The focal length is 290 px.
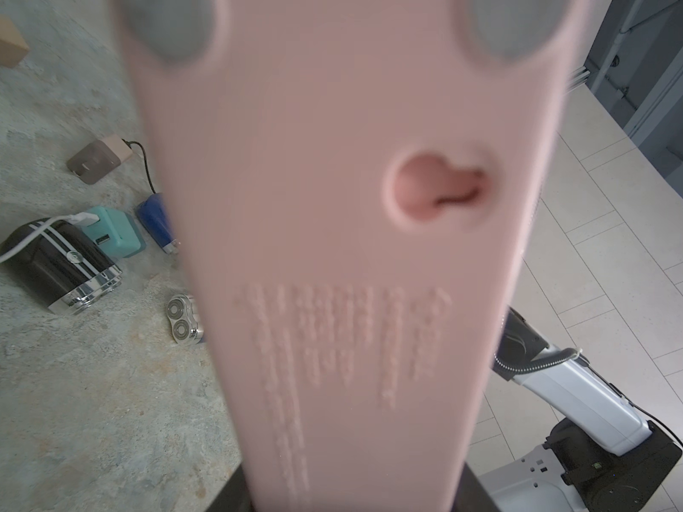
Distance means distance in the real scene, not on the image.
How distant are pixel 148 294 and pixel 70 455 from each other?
14.0 cm

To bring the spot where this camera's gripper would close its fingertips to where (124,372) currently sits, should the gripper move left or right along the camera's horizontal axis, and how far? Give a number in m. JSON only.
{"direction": "left", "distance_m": 0.191}

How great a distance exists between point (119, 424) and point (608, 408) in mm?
484

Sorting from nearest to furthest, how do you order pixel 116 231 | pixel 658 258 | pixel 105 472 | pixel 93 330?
pixel 105 472 → pixel 93 330 → pixel 116 231 → pixel 658 258

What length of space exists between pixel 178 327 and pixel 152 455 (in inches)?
4.56

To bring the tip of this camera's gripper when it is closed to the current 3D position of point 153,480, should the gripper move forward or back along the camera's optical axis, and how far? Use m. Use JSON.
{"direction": "forward", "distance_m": 0.143}

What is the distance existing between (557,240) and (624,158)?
276mm

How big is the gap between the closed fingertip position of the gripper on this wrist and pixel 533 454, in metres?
0.45

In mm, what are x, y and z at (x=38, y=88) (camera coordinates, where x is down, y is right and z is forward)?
(-152, -291, 299)

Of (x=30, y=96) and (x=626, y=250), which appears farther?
(x=626, y=250)

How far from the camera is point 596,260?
2.350ft

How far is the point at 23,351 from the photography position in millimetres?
204

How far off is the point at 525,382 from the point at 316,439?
34.3 cm

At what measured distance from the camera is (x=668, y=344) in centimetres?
61.3

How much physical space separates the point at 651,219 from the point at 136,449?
1088mm

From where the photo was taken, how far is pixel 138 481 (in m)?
0.23

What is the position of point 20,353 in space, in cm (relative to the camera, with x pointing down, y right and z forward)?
(6.2, -21.6, 20.2)

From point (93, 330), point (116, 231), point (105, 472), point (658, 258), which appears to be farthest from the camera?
point (658, 258)

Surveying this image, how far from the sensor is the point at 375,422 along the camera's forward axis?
53mm

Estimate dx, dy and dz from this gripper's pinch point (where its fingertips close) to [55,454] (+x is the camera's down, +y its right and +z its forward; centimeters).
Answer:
(6.8, -19.4, 10.1)

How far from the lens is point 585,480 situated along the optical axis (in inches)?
13.02

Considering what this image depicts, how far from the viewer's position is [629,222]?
71.3 cm

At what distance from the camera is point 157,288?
319 mm

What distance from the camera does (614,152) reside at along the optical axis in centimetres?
77.3

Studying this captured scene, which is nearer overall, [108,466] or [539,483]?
[108,466]

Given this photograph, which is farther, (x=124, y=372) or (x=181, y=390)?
(x=181, y=390)

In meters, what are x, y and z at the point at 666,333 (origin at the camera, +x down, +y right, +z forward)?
(0.166, 0.755, 0.620)
